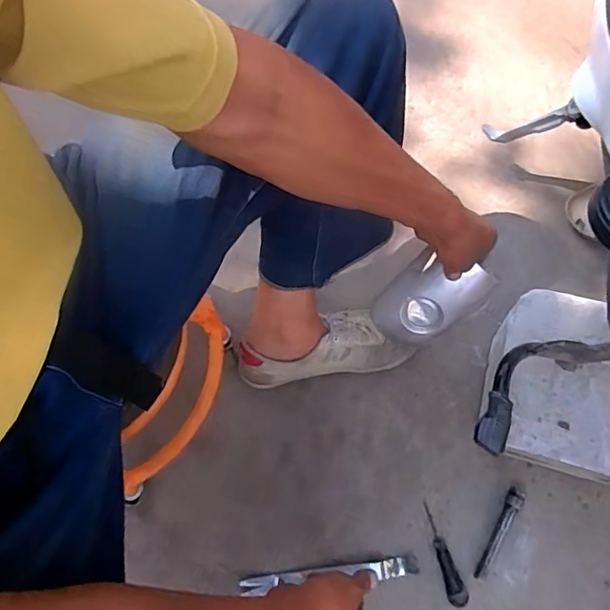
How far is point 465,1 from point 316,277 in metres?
0.778

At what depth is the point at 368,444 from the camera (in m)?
0.758

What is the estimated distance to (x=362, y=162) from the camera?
41.3 cm

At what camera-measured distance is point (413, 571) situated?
0.693 m

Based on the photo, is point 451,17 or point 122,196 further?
point 451,17

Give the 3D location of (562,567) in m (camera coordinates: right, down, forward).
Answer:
(0.343, 0.346, 0.694)

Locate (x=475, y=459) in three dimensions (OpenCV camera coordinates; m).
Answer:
(0.245, 0.220, 0.743)

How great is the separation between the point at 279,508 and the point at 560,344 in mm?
435

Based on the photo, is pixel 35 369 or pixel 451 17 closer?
pixel 35 369

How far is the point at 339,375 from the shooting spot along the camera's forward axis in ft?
2.598

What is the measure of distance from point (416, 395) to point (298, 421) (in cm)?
18.3

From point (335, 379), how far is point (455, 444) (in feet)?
0.648

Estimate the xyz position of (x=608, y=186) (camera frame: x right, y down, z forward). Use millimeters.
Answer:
(308, -120, 499)

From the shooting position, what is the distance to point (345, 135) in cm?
39.0

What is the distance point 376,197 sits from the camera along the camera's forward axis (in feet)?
1.481

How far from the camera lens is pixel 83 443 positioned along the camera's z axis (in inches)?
16.96

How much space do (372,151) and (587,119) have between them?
1.441ft

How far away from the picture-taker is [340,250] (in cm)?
63.1

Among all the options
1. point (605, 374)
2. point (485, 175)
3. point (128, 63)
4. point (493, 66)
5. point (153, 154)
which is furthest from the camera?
point (493, 66)

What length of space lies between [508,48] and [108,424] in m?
1.012

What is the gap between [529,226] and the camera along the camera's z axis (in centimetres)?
86.0

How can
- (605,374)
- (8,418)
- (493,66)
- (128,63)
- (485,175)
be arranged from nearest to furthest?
(128,63)
(8,418)
(605,374)
(485,175)
(493,66)

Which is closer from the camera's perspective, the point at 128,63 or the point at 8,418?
the point at 128,63
